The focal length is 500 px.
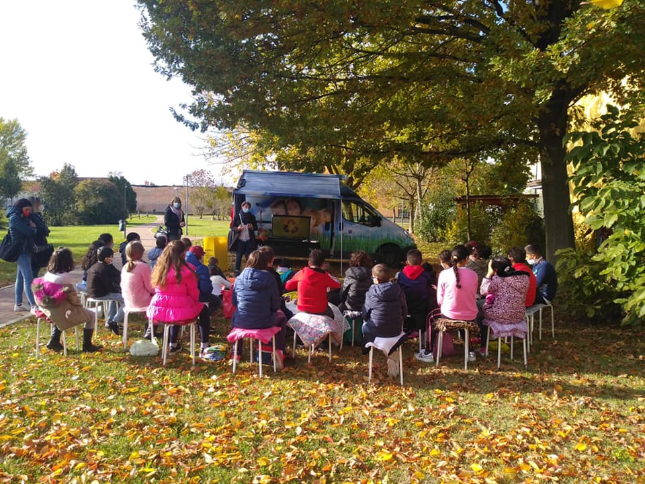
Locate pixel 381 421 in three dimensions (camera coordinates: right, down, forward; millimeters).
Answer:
(563, 1714, 4746)

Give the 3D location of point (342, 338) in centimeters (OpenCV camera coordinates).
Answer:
(27, 131, 672)

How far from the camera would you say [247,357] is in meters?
6.57

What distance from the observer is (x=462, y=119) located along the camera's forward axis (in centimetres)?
912

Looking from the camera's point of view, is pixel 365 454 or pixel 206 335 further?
pixel 206 335

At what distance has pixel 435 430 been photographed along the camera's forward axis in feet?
14.8

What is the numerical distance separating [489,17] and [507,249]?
9787 mm

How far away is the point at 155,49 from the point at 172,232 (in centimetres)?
447

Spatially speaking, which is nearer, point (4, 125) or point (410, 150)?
point (410, 150)

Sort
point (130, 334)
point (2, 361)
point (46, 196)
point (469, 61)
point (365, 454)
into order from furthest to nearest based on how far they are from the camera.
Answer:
point (46, 196) → point (469, 61) → point (130, 334) → point (2, 361) → point (365, 454)

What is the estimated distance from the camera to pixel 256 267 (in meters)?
5.95

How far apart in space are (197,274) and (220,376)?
173 cm

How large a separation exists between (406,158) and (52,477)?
9.42m

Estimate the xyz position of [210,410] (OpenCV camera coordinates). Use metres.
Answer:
(-1.10, 1.66, 4.88)

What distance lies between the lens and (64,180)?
46.0 metres

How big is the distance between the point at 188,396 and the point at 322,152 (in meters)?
6.24

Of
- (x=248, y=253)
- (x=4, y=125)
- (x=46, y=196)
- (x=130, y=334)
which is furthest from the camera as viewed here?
(x=4, y=125)

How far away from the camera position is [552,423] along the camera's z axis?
4727 millimetres

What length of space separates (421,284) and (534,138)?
665 cm

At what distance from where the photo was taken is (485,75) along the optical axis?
8.59m

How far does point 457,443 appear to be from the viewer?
430 centimetres

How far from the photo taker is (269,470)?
3793 mm
